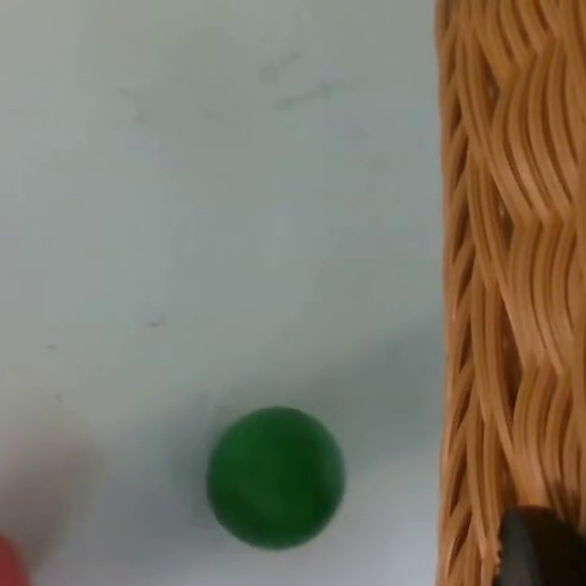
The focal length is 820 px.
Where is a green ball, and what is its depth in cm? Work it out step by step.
Location: (277, 467)
Edge pixels: (236, 537), (315, 419)
Apparent size = sqrt((315 - 236)^2 + (537 - 419)^2) = 142 px
True size ≈ 4.3 cm
Distance from the camera = focal length * true size / apparent size = 820 * 4.3 / 142 = 24.8 cm
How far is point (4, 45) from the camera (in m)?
0.24
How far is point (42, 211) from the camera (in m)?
0.25
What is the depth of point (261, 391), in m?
0.28
